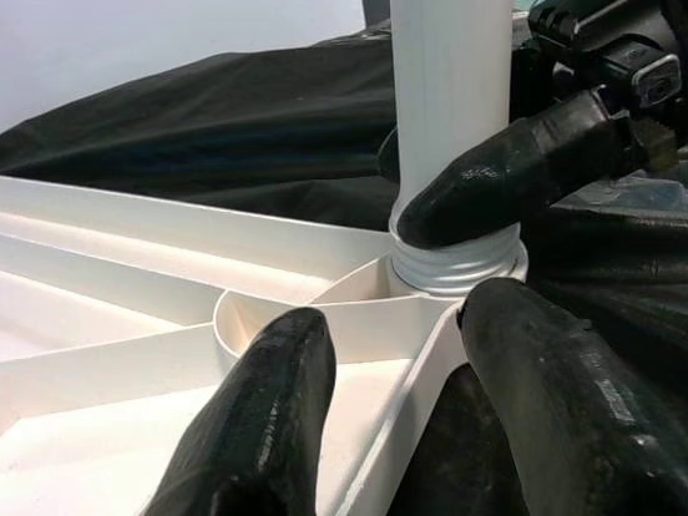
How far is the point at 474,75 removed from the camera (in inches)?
5.43

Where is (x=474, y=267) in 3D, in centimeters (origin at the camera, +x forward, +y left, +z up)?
(16.6, -4.2, -0.3)

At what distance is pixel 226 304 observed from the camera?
188 mm

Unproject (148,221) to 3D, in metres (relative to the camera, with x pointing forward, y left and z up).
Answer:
(0.272, 0.103, 0.019)

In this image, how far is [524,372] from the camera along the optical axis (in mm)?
75

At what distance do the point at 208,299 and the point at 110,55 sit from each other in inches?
17.29

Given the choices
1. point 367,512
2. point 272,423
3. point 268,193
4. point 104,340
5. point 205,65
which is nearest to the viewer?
point 272,423

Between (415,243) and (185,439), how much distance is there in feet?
0.367

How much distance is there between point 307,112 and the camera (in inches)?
13.85

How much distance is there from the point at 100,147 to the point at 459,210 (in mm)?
332

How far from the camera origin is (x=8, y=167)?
0.399m

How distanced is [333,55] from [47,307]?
0.325 meters

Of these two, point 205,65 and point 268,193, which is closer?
point 268,193

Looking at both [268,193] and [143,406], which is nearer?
[143,406]

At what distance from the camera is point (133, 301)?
0.747ft

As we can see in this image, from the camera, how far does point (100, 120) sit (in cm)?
43.3

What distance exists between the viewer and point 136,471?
164mm

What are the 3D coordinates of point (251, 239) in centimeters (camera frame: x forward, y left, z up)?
(23.9, 4.3, 0.8)

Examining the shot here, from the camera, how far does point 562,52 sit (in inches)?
5.98

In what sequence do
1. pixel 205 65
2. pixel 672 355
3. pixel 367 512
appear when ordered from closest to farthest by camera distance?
pixel 367 512
pixel 672 355
pixel 205 65

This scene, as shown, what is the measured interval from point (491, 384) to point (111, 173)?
34.7 cm

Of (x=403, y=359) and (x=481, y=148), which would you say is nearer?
(x=481, y=148)

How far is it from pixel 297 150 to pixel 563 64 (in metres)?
0.206
